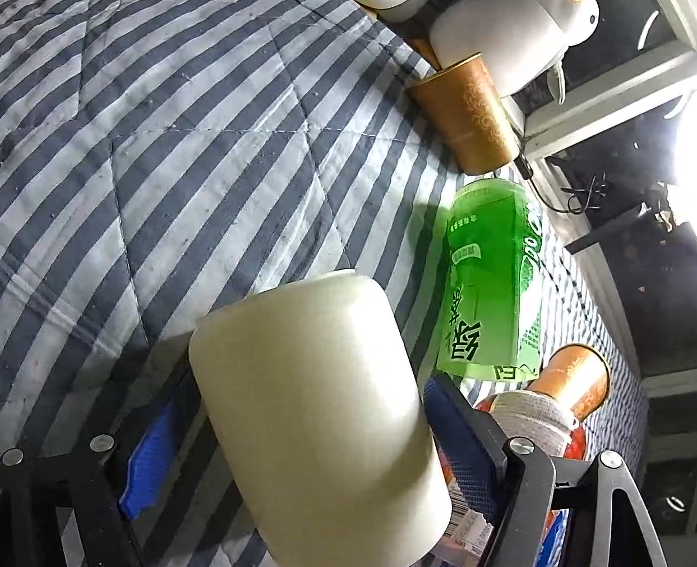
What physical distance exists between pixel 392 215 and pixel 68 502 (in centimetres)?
20.9

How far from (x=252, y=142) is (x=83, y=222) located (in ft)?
0.307

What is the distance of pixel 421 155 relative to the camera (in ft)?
0.798

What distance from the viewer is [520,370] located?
16.5cm

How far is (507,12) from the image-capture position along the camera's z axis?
0.769 feet

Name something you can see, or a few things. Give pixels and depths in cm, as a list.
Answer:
- striped bed (59, 149): 10.3 cm
- pale cup (322, 435): 8.4 cm

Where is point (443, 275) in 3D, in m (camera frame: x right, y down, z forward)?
(0.065, -0.005, 0.228)

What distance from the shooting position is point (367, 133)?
21.3 cm

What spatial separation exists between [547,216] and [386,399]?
0.411 metres

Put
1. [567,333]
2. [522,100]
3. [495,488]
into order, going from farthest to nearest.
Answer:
[522,100] > [567,333] > [495,488]

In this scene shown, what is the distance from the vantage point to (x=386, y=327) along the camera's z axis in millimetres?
104

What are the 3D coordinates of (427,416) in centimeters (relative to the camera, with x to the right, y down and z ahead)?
(2.8, 4.6, 11.2)

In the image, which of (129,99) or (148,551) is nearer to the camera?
(148,551)

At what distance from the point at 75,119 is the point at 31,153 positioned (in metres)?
0.027

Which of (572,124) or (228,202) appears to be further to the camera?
(572,124)

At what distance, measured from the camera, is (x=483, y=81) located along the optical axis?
211 millimetres

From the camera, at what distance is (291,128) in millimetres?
179

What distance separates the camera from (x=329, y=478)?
8.2cm
